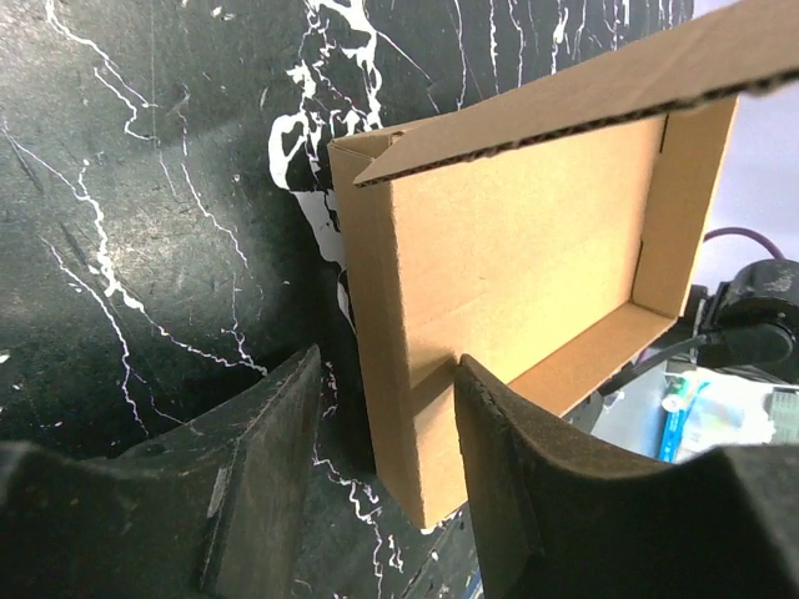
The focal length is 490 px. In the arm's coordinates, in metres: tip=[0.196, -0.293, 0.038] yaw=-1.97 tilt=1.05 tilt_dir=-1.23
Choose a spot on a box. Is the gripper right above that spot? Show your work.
Box: at (539, 256)
Spot straight below the gripper: (384, 364)
Offset right in the image ≈ 0.096 m
Offset up in the image ≈ 0.023 m
Image right, in the arm's axes = (cos(yaw), sin(yaw)) = (cos(-1.97), sin(-1.97)) = (-0.389, -0.921)
Image up, in the arm's axes = (-sin(yaw), cos(yaw)) = (0.921, -0.389)
Move = offset right × image right + offset up × image up = 0.096 × (-0.389, -0.921) + 0.023 × (0.921, -0.389) = (-0.016, -0.097) m
Target = tip + move = (0.196, -0.293) + (-0.016, -0.097) = (0.180, -0.390) m
Distance to move = √((-0.016)² + (-0.097)²) = 0.098 m
Lined up (within 0.02 m)? 0.098 ≥ 0.02, so no
